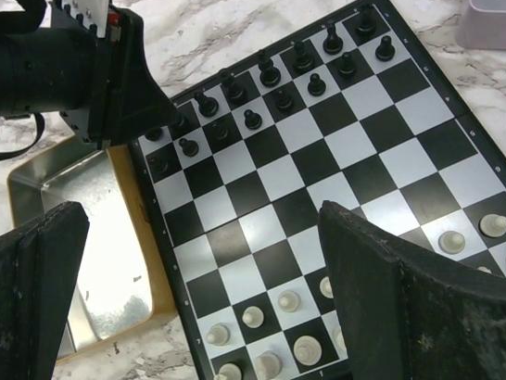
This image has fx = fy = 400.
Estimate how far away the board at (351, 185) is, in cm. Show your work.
Actual size: about 28.0 cm
Opposite edges: (160, 249), (490, 139)
Size in the image = sqrt((490 - 160)^2 + (249 - 139)^2) = 348 px
Distance = focal length * actual size / size in the image = 400 * 28.0 / 348 = 32.2 cm
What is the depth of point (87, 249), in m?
0.401
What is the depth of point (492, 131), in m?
0.315
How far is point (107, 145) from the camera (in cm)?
29.5
